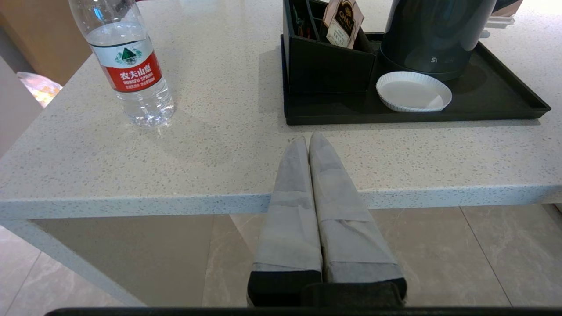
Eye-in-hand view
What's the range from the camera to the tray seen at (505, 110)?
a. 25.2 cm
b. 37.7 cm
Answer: b. 37.7 cm
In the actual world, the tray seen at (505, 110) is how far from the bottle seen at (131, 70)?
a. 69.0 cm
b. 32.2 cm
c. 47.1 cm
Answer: c. 47.1 cm
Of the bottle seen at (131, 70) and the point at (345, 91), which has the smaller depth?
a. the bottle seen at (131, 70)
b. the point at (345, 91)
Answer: a. the bottle seen at (131, 70)
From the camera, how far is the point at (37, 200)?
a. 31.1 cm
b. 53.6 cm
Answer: a. 31.1 cm
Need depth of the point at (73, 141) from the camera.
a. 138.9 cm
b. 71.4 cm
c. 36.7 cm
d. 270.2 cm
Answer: c. 36.7 cm
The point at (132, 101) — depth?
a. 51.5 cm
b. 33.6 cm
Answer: b. 33.6 cm
